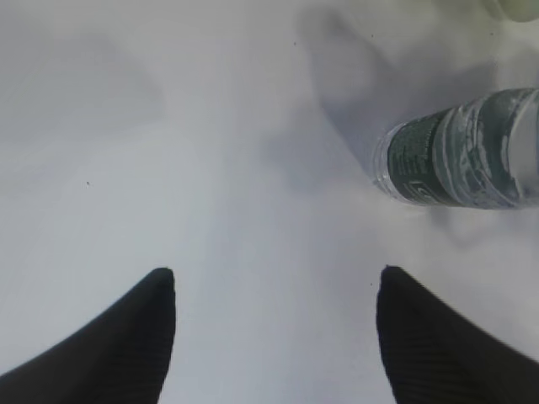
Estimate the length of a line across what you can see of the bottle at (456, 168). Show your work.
Actual size ≈ 5.0 cm
Edge pixels: (456, 107), (456, 205)
Size in the image = 205 - 107 = 98 px
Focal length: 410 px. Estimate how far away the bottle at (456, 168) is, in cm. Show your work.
Distance from the camera = focal length × actual size / size in the image = 410 × 5.0 / 98 = 20.9 cm
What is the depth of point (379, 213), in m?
0.292
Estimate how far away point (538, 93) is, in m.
0.179
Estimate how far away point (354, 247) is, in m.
0.289
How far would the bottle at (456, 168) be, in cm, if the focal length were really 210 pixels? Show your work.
Distance from the camera = focal length × actual size / size in the image = 210 × 5.0 / 98 = 10.7 cm
